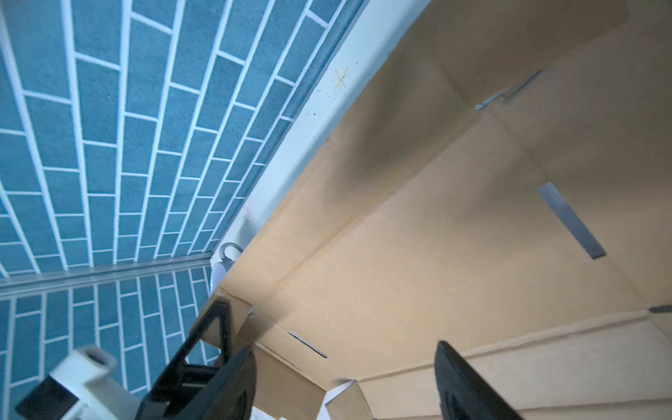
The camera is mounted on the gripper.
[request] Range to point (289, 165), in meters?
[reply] Somewhere near 0.422 m.
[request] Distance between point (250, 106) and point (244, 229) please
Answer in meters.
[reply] The distance is about 0.283 m.
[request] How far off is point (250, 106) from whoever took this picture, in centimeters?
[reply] Maybe 38.5 cm.
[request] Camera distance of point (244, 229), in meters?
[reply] Point (244, 229) sits about 0.570 m away.
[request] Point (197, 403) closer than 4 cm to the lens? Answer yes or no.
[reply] no
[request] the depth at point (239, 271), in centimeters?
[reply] Looks like 24.0 cm.
